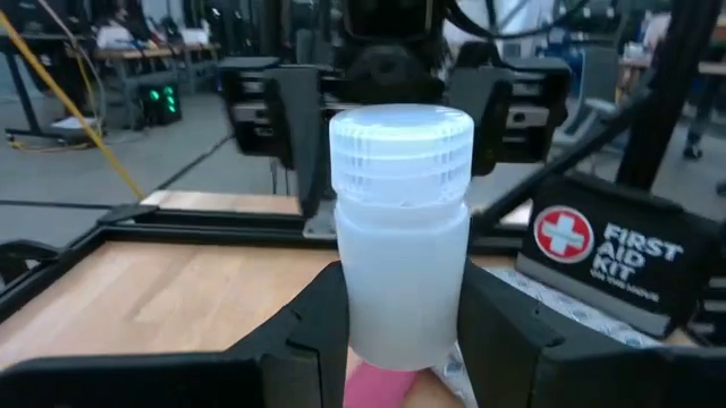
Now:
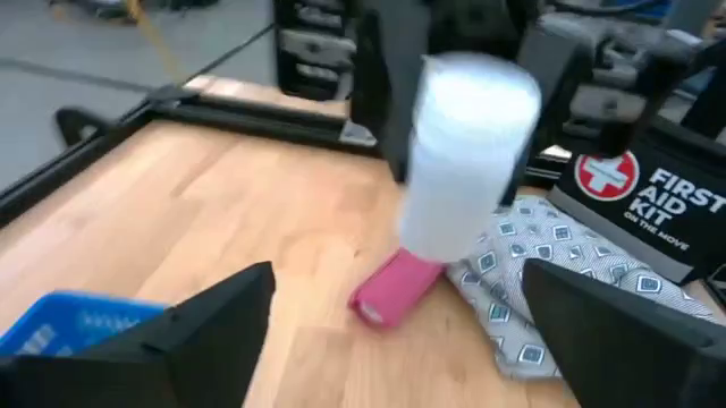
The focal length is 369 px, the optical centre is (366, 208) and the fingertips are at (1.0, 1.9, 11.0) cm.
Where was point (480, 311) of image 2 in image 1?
[468, 401]
